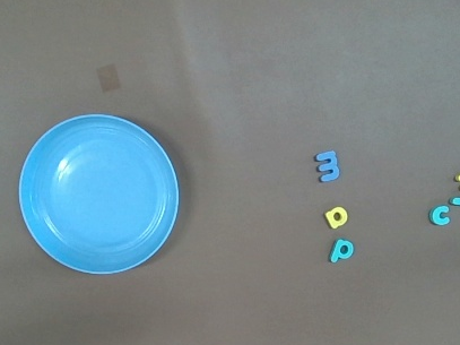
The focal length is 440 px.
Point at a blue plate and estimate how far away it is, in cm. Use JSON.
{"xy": [100, 193], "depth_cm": 56.2}
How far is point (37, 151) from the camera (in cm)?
53.7
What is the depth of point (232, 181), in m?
0.563
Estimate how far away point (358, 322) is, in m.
0.591
